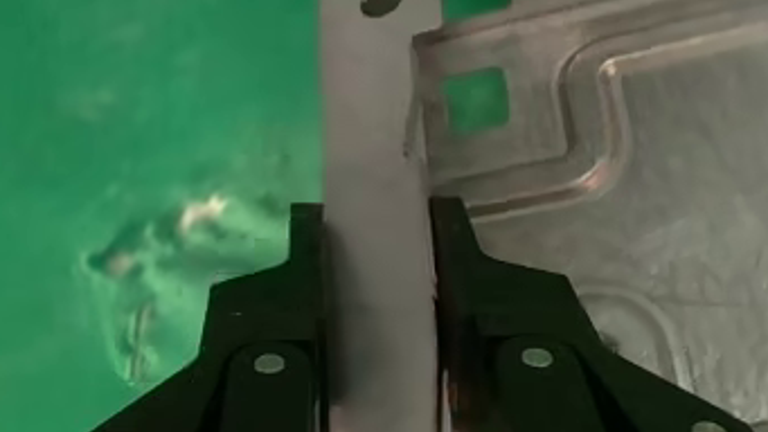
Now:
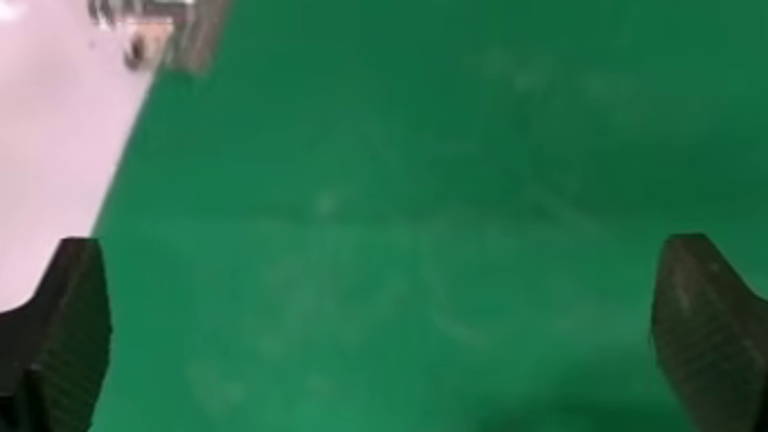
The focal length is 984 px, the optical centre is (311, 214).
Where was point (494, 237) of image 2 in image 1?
out of view
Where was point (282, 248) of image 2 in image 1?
out of view
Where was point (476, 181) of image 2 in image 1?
out of view
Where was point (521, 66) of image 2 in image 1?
out of view
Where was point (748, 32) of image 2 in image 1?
out of view
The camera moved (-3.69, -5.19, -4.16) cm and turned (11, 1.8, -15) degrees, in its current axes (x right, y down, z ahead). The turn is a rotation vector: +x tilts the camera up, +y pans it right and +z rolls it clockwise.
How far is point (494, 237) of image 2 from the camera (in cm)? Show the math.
In image 1: out of view, so can't triangulate
Estimated depth ≈ 30.9 cm
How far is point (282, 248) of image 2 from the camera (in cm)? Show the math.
In image 1: out of view, so can't triangulate
Estimated depth ≈ 33.2 cm
